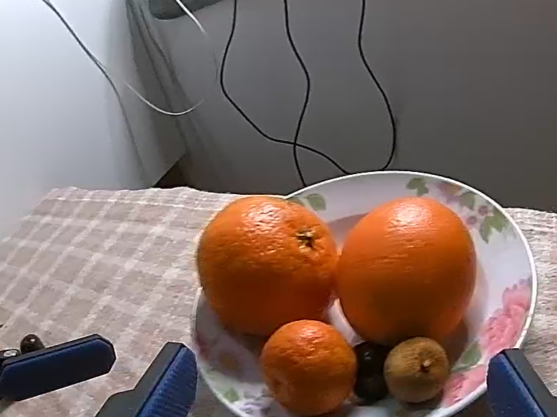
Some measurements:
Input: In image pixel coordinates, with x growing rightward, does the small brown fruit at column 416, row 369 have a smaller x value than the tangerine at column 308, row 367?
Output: no
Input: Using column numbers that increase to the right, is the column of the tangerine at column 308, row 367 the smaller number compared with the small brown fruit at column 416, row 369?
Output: yes
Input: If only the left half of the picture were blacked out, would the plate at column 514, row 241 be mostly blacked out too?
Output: no
